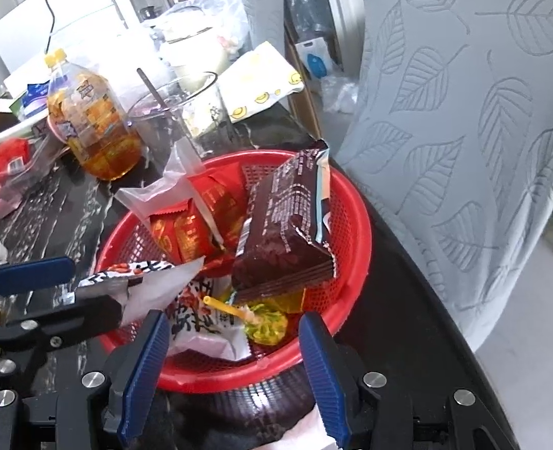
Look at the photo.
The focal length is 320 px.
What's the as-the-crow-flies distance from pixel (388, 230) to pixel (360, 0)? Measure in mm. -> 1912 mm
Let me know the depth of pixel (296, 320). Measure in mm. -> 184 mm
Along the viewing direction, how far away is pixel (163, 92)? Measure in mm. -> 280 mm
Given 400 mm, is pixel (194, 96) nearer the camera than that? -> Yes
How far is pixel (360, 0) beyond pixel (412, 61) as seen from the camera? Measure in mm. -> 1107 mm
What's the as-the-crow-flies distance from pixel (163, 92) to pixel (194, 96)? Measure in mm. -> 84 mm
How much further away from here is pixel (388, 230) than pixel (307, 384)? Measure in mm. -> 70 mm
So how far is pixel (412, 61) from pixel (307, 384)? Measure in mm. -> 458 mm
